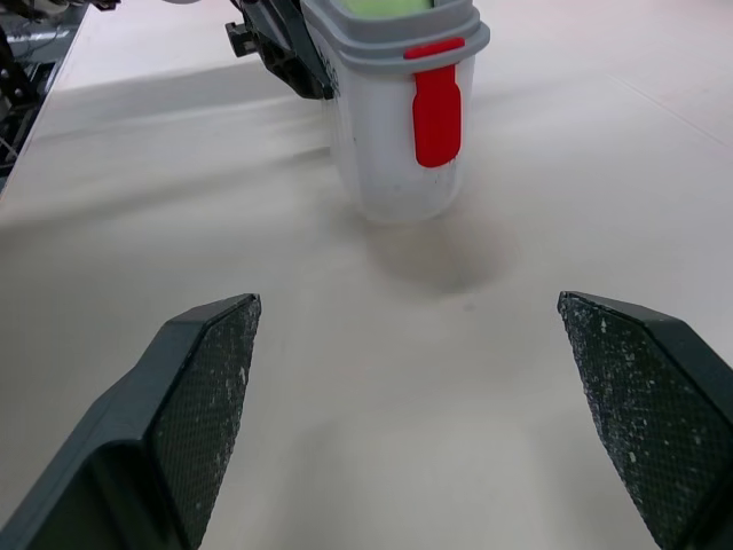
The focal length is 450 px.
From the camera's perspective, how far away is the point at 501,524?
11.5 centimetres

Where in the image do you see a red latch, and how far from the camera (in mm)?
[436, 116], 162 mm

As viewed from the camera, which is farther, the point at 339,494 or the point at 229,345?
the point at 339,494

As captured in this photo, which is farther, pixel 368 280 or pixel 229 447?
pixel 368 280

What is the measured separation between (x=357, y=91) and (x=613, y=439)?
5.18 inches

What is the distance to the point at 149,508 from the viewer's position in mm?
61

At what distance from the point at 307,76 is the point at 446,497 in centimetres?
16.1

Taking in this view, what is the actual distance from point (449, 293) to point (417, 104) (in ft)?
0.23

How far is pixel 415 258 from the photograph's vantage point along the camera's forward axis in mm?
191

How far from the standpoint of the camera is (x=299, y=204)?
223 millimetres

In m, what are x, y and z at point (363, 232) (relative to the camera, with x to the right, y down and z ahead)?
(-0.002, -0.020, 0.206)

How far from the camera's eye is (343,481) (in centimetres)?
12.5

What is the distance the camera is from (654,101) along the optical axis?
10.84 inches

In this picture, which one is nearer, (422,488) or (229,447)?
(229,447)

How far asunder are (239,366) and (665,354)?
7.4cm

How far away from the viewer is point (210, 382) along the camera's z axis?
0.07m

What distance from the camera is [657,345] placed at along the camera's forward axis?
0.07 metres

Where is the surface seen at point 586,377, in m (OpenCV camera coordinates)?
(0.045, 0.021, 0.092)
